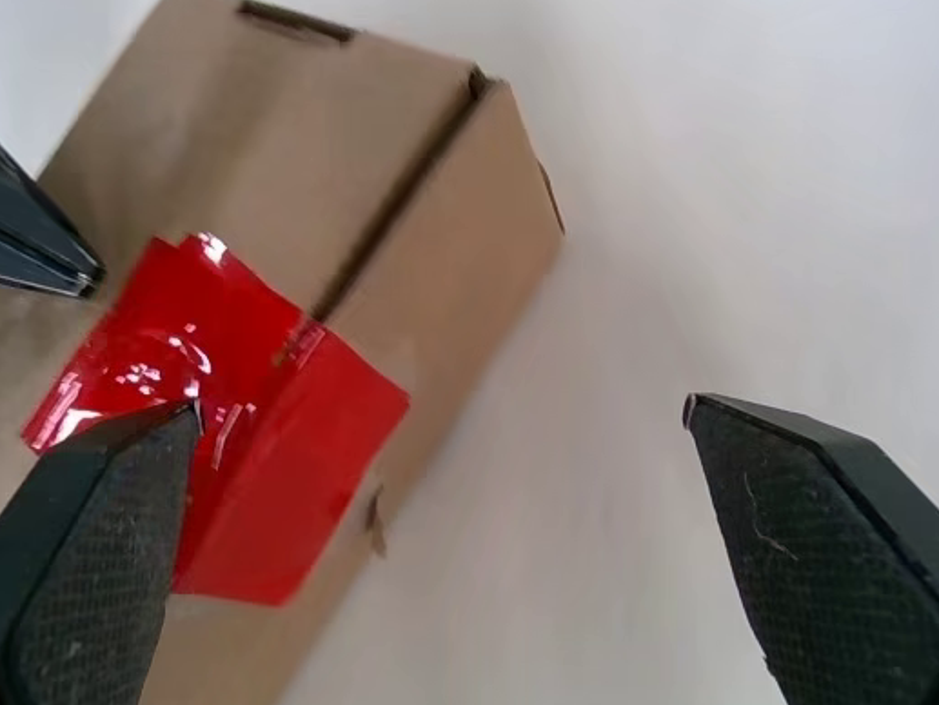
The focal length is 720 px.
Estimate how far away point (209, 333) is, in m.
0.12
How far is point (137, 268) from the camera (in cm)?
12.5
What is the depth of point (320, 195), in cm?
12.1
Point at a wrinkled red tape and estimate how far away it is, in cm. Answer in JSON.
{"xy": [300, 415], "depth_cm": 11.6}
